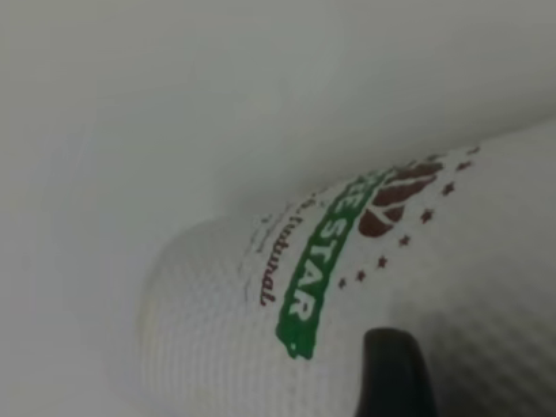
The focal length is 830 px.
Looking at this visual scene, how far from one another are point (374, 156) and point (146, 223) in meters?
0.090

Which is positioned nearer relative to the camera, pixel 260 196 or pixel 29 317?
pixel 260 196

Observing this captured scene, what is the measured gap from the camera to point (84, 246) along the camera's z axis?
0.300 meters

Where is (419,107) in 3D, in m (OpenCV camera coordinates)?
(0.037, -0.027, 0.220)

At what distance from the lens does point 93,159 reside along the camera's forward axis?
0.290m

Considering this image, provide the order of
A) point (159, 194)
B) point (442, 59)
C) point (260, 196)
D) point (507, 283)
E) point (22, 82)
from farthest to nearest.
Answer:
point (22, 82), point (159, 194), point (260, 196), point (442, 59), point (507, 283)

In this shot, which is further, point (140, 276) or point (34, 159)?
point (34, 159)

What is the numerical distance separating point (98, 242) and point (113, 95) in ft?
0.174

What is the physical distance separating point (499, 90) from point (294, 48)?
6.2 cm

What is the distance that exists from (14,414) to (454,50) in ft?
0.757

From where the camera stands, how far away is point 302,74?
0.784 ft

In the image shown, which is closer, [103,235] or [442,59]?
[442,59]

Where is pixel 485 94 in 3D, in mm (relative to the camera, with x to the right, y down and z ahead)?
(52, -29, 210)

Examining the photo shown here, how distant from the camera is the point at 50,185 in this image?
0.305m

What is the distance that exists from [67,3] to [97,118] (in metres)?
0.041

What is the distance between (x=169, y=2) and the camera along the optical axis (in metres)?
0.262

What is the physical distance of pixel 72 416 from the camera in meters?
0.317

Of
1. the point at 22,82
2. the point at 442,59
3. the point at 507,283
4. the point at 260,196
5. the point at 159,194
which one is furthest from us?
the point at 22,82

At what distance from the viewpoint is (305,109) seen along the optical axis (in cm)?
24.0

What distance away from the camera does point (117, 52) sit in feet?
0.908

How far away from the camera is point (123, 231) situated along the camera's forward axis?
0.288m

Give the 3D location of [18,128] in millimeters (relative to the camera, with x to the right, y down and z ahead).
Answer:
(-96, -30, 309)

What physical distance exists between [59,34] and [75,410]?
0.139 m
